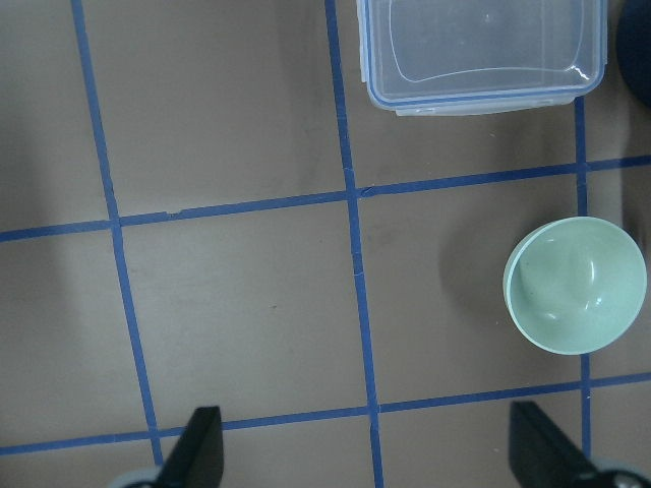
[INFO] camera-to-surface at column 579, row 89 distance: 39.3 centimetres
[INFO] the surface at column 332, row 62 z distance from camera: 45.7 centimetres
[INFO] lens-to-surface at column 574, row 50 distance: 39.1 centimetres
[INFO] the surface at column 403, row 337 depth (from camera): 50.5 centimetres
